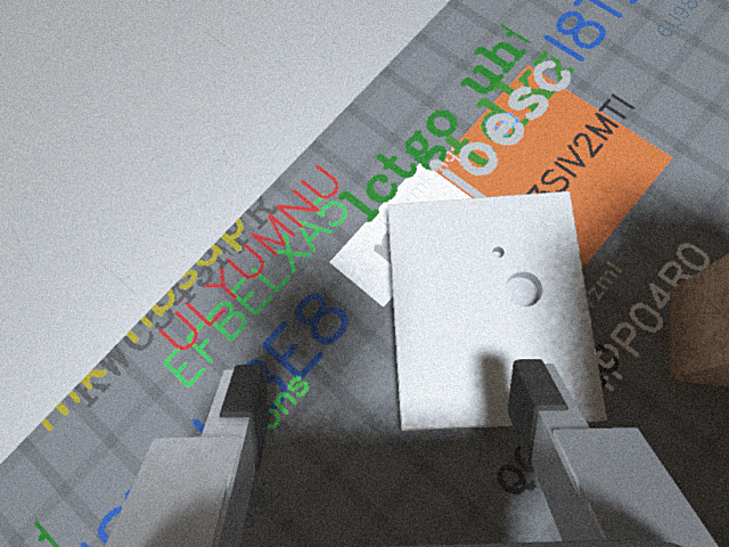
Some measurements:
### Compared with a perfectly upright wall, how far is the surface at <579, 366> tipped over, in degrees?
approximately 90°

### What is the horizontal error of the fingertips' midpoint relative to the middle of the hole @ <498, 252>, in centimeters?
approximately 7 centimetres

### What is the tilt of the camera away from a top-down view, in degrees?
approximately 18°

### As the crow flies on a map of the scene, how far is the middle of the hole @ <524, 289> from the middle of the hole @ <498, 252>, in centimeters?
approximately 2 centimetres

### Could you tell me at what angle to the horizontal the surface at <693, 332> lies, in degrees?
approximately 90°

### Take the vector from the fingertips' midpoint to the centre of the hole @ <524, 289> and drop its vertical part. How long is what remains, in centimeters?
approximately 7 centimetres

